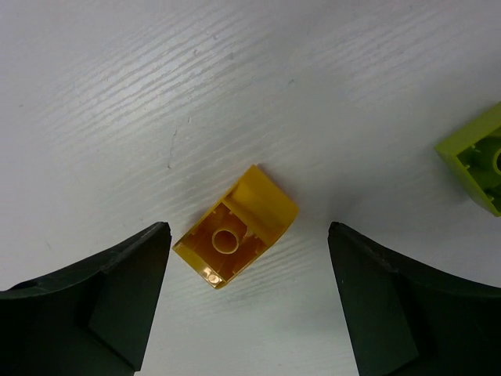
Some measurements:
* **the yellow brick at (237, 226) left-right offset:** Left by 0.5 cm
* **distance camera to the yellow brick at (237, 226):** 14.7 cm
